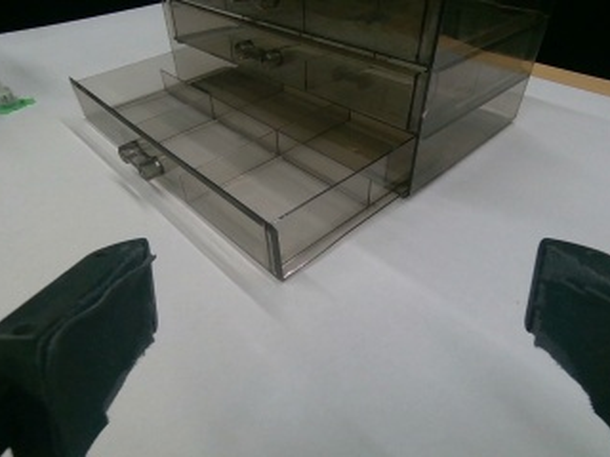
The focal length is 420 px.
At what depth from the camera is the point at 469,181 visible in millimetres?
234

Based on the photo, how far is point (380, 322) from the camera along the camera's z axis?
16.1cm

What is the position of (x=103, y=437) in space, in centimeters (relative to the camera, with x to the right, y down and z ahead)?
(-6.4, 6.7, 13.1)

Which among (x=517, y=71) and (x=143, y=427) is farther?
(x=517, y=71)

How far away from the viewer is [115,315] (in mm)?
72

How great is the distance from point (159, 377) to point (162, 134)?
18.8cm

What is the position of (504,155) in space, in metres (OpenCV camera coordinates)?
(0.124, -0.046, 0.257)

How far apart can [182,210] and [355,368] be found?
127 mm

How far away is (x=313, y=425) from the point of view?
13.1 centimetres

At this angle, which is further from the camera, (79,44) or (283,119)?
(79,44)

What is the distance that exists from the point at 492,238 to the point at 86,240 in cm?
19.8

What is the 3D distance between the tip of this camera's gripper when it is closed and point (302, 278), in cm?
7.0

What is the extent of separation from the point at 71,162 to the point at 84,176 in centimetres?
2.1

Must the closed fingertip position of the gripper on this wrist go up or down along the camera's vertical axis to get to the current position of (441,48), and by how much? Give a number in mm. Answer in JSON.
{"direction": "up", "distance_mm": 87}

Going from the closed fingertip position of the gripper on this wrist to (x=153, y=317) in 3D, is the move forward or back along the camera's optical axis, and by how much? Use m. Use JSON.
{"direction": "back", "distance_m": 0.027}

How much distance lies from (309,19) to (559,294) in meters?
0.186

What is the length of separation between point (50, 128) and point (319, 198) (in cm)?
23.3

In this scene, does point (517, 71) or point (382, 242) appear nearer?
point (382, 242)

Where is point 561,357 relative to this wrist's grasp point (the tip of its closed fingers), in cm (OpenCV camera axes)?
(4.1, 1.7, -3.2)

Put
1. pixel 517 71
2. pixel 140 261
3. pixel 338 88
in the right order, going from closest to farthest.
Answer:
pixel 140 261 → pixel 338 88 → pixel 517 71

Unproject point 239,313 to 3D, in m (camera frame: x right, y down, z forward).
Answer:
(-0.027, 0.034, 0.167)

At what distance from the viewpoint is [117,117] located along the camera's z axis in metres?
0.245

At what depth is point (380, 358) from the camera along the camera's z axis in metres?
0.149

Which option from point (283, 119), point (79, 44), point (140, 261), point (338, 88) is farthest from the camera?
point (79, 44)

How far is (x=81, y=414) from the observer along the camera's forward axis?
0.063 metres

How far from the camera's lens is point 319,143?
26.8 centimetres

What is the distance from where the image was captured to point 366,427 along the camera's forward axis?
0.428 feet
